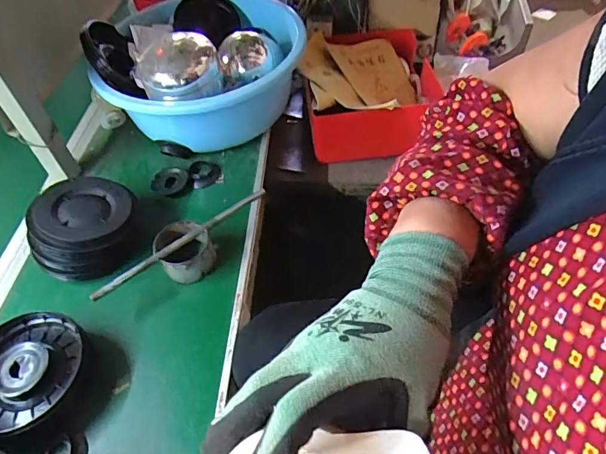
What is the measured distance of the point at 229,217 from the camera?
662mm

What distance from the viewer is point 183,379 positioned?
1.782 ft

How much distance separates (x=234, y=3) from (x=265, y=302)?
81.2 cm

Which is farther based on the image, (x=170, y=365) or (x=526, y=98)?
(x=170, y=365)

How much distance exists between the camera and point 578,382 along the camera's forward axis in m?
0.232

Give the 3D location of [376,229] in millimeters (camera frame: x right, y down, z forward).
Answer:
(62, 2, 371)

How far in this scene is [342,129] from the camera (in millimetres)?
912

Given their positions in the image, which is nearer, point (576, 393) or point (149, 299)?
point (576, 393)

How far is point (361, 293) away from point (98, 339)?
17.18 inches

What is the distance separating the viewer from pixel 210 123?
2.427 feet

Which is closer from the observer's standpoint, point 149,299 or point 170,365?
point 170,365

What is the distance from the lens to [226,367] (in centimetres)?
54.6

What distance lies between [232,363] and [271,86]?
1.401ft

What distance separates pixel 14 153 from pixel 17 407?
2.759 feet

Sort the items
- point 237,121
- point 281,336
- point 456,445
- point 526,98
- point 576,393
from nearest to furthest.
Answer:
1. point 576,393
2. point 526,98
3. point 456,445
4. point 281,336
5. point 237,121

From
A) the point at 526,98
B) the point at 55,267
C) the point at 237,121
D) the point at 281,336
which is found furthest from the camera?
the point at 237,121

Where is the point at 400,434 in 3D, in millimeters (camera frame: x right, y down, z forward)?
(55, 116, 247)

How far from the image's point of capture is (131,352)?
1.861ft

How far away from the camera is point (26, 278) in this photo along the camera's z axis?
0.646m

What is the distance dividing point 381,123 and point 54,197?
633 millimetres

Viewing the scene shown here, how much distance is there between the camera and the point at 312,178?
38.48 inches

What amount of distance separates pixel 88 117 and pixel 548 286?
3.170ft

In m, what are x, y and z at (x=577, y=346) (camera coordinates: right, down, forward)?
(0.147, 0.064, 0.236)
